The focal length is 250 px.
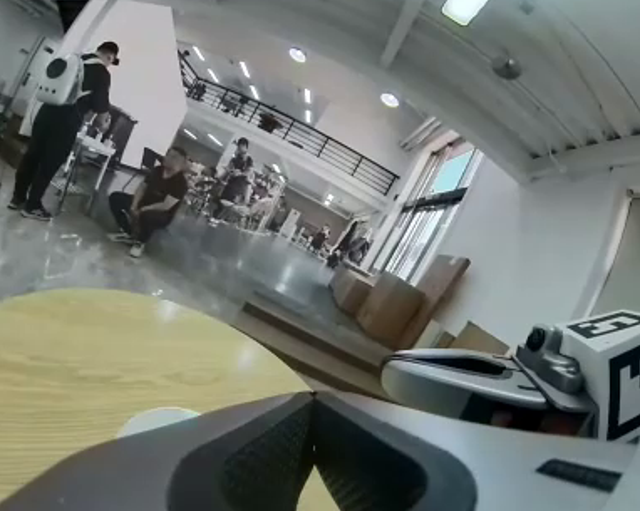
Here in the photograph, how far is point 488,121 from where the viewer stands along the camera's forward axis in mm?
2043

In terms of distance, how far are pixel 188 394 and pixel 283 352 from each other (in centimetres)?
151.1

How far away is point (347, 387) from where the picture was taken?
5.611 ft

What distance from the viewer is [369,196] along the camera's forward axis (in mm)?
4902

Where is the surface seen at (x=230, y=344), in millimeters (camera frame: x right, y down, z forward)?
(-172, 170, 452)

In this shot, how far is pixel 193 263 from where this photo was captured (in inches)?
87.45

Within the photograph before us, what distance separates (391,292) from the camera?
8.184ft

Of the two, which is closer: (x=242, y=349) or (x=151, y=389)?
(x=151, y=389)

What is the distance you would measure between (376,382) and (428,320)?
2.767 ft

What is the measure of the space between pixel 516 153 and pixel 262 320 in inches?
114.50

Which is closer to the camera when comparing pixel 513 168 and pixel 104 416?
pixel 104 416

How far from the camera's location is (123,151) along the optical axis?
3.40 m

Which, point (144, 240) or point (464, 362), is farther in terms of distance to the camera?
point (144, 240)

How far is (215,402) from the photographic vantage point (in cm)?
30.3

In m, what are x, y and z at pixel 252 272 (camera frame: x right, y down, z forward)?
(-0.688, 0.168, 2.502)

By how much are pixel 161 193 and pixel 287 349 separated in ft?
5.83

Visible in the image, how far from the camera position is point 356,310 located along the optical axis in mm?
2992

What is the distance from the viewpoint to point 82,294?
1.065 ft

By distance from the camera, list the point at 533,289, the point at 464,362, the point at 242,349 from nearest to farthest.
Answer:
the point at 464,362 → the point at 242,349 → the point at 533,289

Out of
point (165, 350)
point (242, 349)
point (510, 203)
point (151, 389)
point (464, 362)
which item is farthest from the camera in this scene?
point (510, 203)

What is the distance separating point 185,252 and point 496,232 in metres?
3.14

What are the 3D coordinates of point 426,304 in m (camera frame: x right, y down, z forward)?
(1.074, 0.482, 2.416)

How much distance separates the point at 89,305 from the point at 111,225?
2431 millimetres
